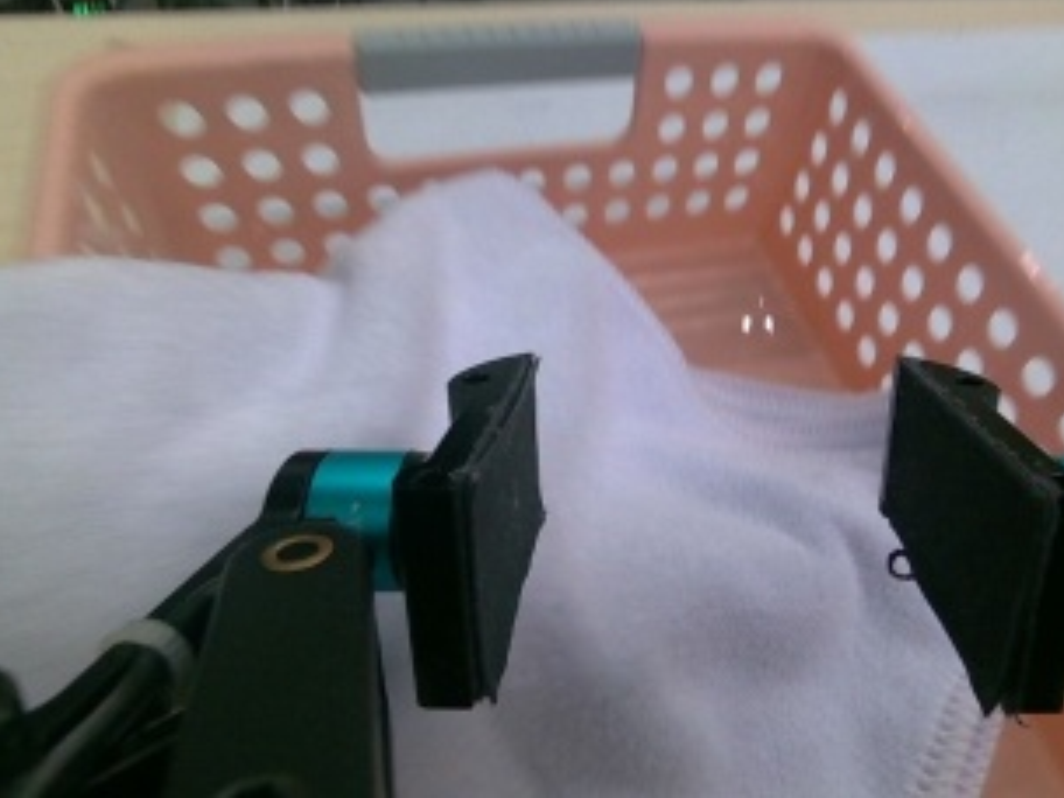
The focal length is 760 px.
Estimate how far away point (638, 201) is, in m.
0.260
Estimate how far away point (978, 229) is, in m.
0.188
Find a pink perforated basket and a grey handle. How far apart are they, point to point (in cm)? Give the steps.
Pink perforated basket: pixel (953, 253), depth ≈ 19.7 cm
Grey handle: pixel (498, 50), depth ≈ 20.6 cm
Gap in the image plane ≈ 13.3 cm
Depth gap = 20.6 - 19.7 = 0.9 cm
Distance = √(gap in the image plane² + depth gap²) = √(13.3² + 0.9²) = 13.3 cm
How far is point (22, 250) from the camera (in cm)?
26.6
